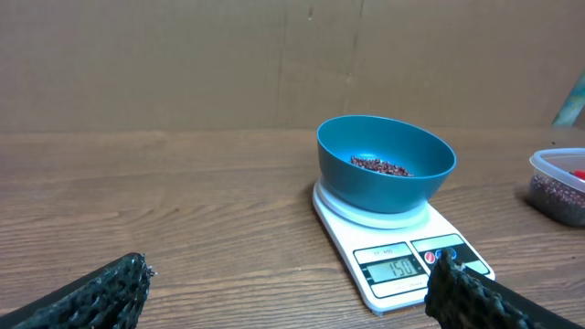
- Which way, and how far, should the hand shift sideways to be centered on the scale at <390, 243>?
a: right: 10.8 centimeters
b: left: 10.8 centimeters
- a: right: 10.8 centimeters
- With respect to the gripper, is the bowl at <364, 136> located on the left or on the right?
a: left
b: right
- b: right
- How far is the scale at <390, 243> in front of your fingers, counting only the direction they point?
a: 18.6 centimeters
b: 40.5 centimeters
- a: 18.6 centimeters
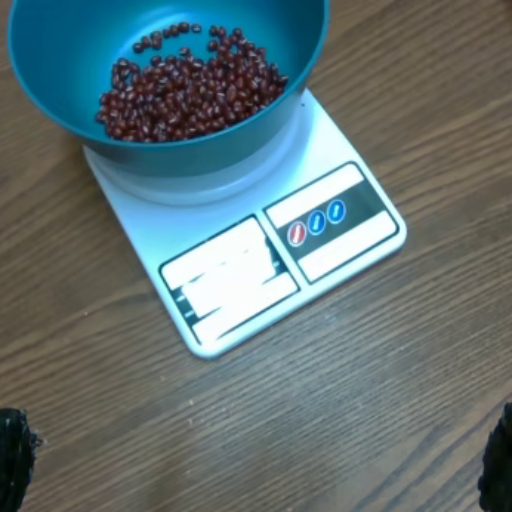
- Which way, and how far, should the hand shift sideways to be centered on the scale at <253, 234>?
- left: 0.8 centimeters
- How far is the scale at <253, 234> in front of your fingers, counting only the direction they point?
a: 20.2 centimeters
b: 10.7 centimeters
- a: 20.2 centimeters
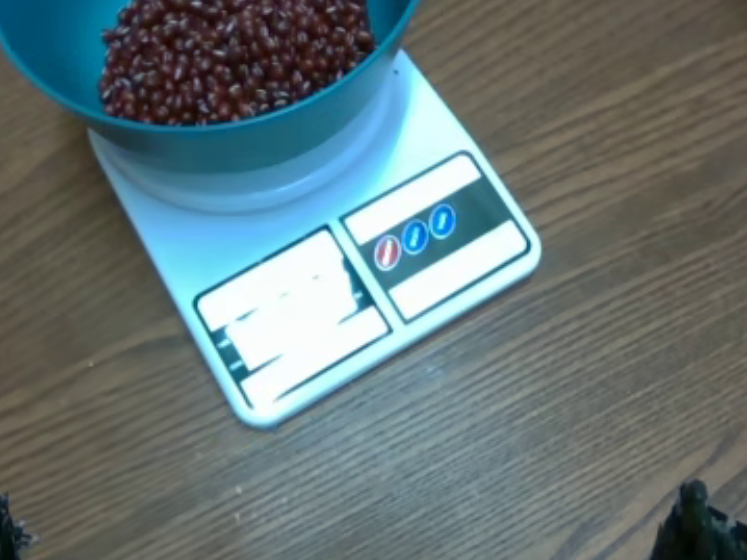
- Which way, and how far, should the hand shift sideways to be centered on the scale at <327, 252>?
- left: 0.8 centimeters
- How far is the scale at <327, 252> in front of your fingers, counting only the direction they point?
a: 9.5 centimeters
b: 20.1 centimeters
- b: 20.1 centimeters
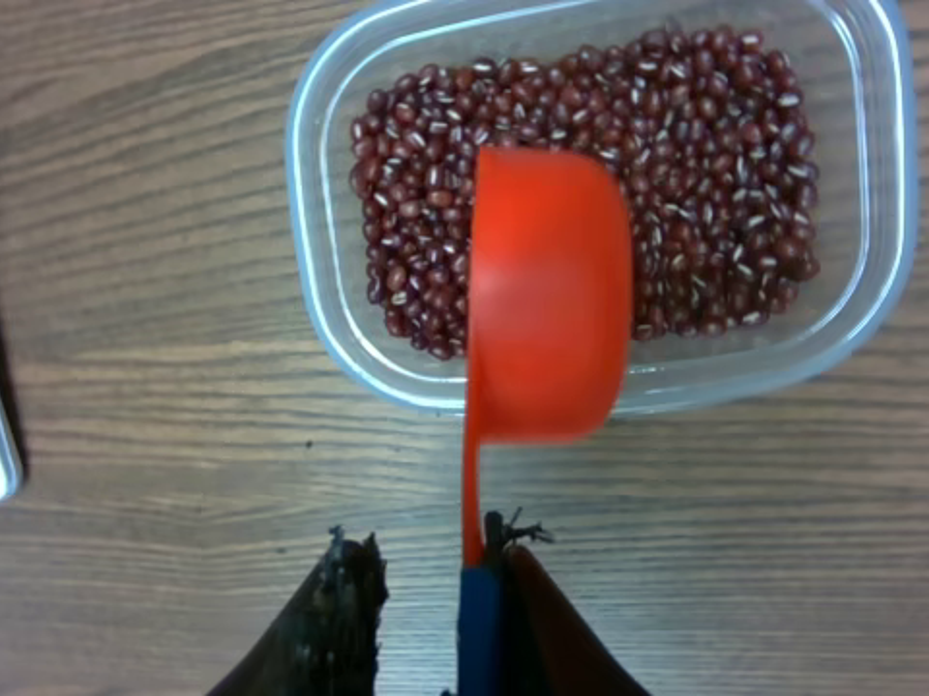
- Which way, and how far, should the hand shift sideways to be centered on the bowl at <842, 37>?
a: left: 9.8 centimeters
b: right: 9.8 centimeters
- b: right: 9.8 centimeters
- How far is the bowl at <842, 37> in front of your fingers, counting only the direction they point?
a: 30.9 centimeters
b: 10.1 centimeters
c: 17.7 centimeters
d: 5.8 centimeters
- b: 10.1 centimeters
